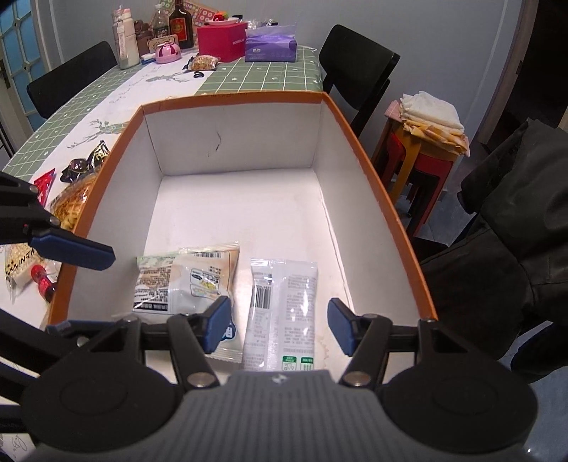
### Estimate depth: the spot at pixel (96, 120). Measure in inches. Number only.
18.3

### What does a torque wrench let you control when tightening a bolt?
How much torque is applied.

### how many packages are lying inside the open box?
There are two packages in the box.

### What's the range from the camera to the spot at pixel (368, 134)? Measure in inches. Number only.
48.5

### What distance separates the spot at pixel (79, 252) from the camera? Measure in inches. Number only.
4.8

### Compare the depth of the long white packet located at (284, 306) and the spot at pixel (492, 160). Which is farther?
spot at pixel (492, 160)

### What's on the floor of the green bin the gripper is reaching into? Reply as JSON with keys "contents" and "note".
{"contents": "plastic packets", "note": "The bin isn't green; it has white inner walls and a brown-orange rim."}

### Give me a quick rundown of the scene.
A black gripper with blue-tipped fingers is over an open box on a table, with plastic packages inside. The table has a green and white patterned cloth with wrapped snacks, a bottle and other items on it. Black chairs and a stool with folded cloths on top are around it.

